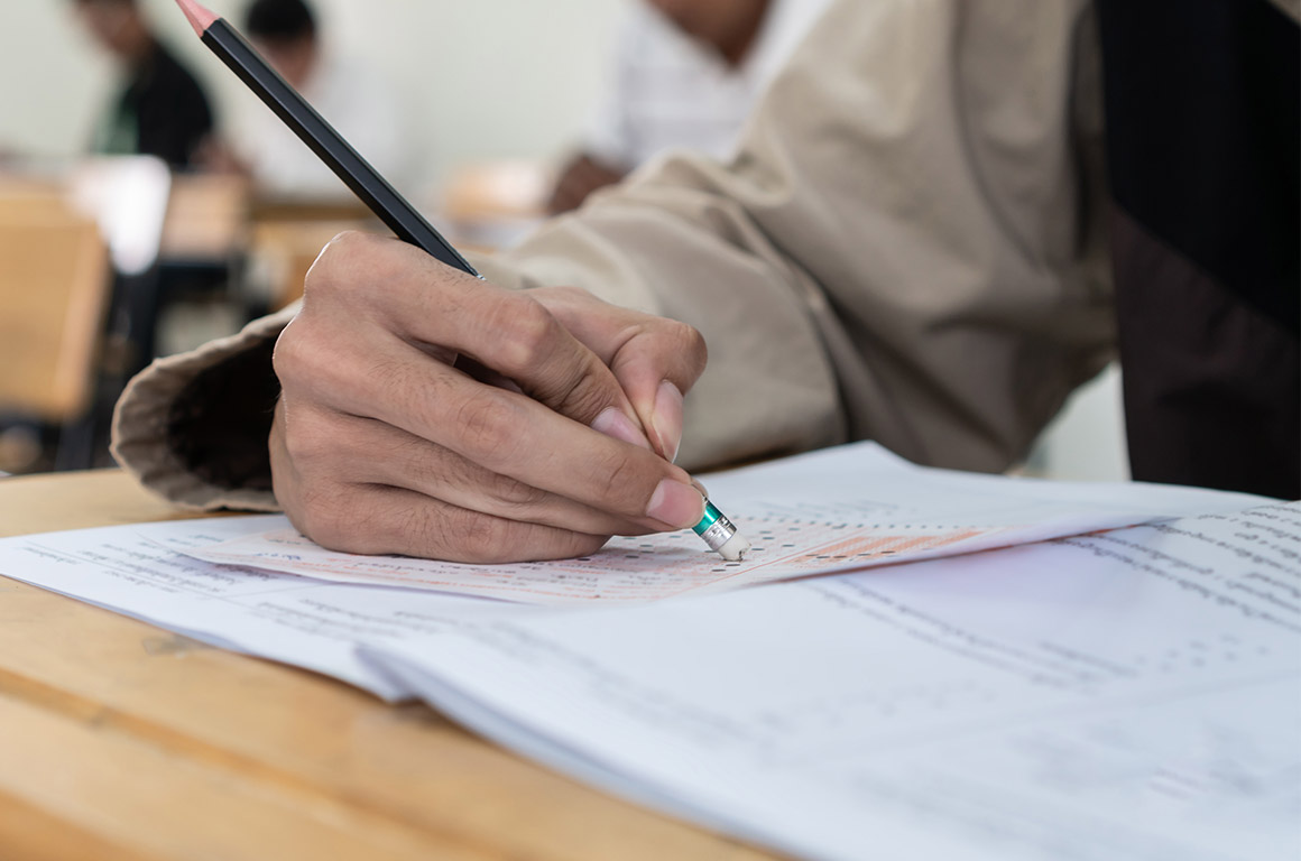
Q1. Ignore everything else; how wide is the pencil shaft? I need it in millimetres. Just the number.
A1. 6

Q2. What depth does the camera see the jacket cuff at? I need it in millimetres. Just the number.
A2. 455

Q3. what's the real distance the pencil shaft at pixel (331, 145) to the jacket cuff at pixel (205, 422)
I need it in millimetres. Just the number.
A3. 105

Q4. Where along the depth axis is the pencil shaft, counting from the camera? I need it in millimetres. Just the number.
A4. 381

